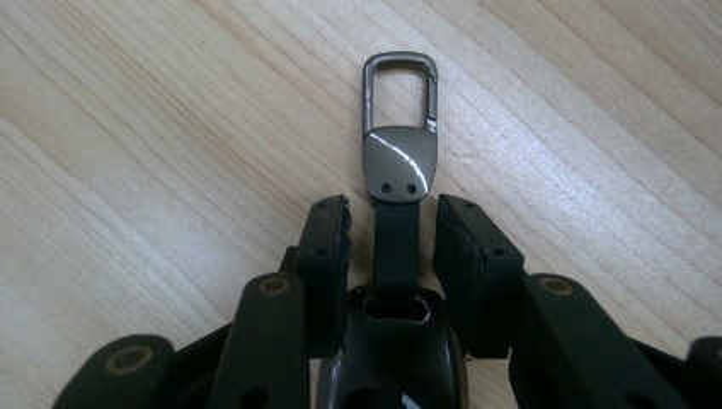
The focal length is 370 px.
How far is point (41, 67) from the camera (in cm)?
11.6
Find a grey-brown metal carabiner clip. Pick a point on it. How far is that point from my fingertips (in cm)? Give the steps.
Where the fingertips would meet: at (389, 225), depth ≈ 11.2 cm
Grey-brown metal carabiner clip: at (399, 147), depth ≈ 10.2 cm
Forward = object depth - fingertip depth = 10.2 - 11.2 = -1.0 cm
Right of the fingertips ≈ 0.2 cm
Down from the fingertips ≈ -2.2 cm
Distance = √(forward² + right² + down²) = √((-1.0)² + 0.2² + (-2.2)²) = 2.4 cm
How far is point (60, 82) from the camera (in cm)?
11.6
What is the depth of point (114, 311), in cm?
11.8
